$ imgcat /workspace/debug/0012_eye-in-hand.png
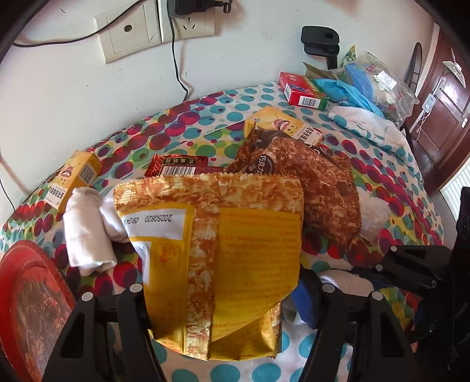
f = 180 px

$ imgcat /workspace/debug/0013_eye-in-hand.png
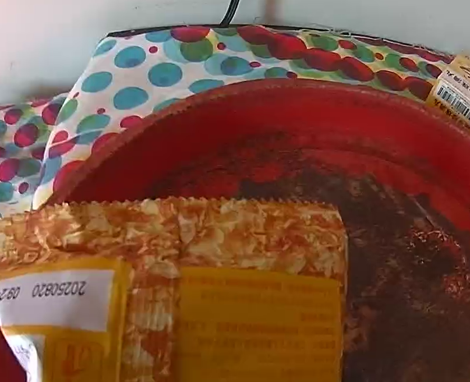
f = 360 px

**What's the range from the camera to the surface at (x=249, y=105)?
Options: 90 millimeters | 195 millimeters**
195 millimeters

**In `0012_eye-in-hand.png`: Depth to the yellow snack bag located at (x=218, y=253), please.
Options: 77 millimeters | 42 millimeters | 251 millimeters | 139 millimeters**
77 millimeters

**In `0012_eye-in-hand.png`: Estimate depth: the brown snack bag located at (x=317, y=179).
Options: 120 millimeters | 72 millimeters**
120 millimeters

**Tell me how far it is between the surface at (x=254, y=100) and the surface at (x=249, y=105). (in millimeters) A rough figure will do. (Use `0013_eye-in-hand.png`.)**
4 millimeters

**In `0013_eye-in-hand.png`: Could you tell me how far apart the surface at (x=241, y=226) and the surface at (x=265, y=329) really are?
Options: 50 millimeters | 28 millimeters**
28 millimeters

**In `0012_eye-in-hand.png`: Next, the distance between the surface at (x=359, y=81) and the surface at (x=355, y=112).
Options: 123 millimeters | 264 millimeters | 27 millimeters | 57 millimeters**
123 millimeters

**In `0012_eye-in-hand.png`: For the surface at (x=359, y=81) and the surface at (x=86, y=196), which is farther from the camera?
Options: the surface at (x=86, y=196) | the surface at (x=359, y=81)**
the surface at (x=359, y=81)

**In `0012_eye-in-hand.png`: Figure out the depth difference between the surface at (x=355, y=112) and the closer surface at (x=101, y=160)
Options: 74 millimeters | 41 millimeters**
41 millimeters

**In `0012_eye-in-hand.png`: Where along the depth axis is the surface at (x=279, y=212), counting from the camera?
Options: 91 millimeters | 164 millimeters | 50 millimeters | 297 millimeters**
91 millimeters

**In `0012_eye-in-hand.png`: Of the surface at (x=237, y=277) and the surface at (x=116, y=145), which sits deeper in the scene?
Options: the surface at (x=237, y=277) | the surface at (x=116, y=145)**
the surface at (x=116, y=145)

